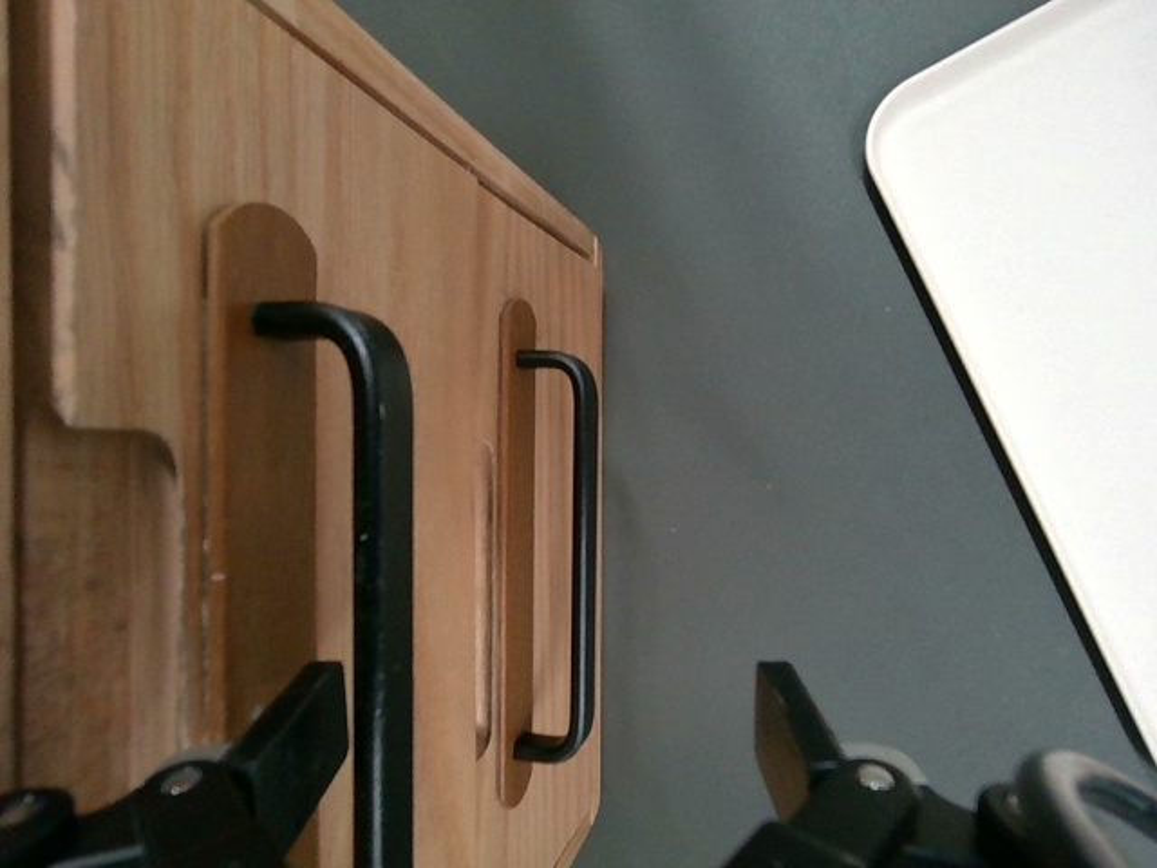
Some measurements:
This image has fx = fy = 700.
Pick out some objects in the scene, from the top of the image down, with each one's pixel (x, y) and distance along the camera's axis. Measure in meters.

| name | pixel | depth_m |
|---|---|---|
| white tray | [1016, 172] | 0.343 |
| wooden cabinet | [178, 507] | 0.135 |

